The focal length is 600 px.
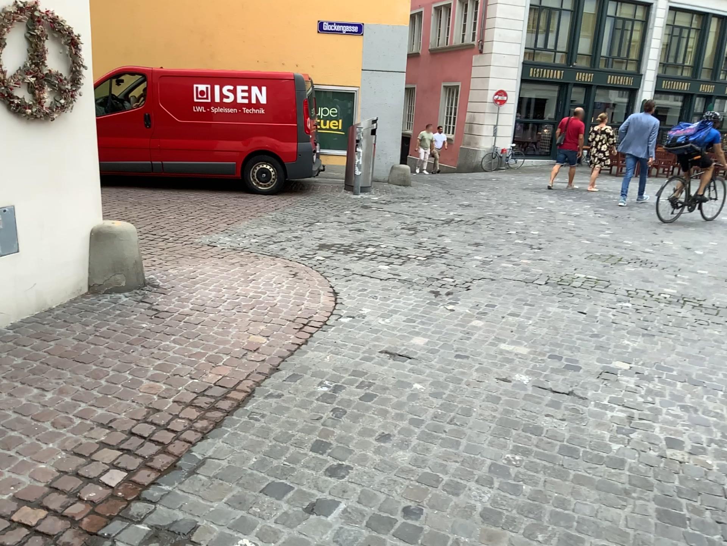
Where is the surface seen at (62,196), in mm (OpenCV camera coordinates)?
(-1977, -516, 4043)

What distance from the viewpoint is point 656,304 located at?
4789 millimetres

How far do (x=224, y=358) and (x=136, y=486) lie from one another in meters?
1.23

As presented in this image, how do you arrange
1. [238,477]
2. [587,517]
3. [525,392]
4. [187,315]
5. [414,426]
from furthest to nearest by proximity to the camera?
[187,315] → [525,392] → [414,426] → [238,477] → [587,517]

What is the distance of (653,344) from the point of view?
156 inches

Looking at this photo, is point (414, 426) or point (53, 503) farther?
point (414, 426)

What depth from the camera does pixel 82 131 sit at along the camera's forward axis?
4.15 m

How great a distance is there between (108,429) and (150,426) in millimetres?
183

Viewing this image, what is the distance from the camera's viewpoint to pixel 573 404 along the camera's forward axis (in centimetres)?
309

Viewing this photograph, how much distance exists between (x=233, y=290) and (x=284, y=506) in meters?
2.63

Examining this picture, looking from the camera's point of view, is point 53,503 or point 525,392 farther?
point 525,392

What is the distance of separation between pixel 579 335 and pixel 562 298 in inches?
32.6

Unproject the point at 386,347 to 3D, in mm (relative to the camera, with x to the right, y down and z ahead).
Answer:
(180, 463, 3801)

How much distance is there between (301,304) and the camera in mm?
4539

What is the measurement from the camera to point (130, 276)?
4.48 metres

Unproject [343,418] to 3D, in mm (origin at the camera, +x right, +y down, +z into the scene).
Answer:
(-68, 700, 2922)

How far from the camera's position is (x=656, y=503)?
2.33m

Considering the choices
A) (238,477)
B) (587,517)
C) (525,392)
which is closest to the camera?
(587,517)

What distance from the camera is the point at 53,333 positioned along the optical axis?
368cm

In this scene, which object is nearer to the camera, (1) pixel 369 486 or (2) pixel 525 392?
(1) pixel 369 486

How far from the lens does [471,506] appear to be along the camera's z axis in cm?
229

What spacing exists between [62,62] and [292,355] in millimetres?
2395

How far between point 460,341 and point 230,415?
64.2 inches
